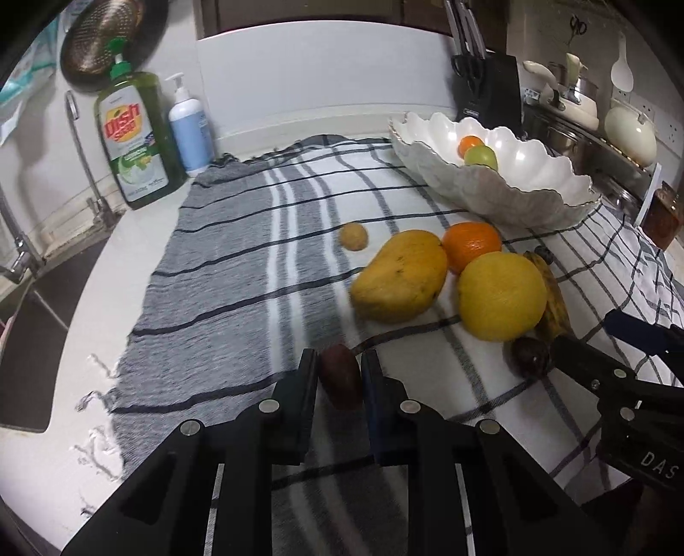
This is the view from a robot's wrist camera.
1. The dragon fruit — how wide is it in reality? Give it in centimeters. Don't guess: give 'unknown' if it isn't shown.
unknown
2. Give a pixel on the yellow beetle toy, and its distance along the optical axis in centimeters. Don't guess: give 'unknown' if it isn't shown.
unknown
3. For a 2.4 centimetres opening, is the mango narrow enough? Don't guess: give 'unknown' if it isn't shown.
Nope
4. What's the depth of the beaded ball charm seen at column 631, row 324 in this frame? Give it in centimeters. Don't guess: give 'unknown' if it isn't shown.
unknown
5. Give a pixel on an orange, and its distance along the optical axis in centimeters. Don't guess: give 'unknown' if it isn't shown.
column 470, row 246, 16.4 centimetres
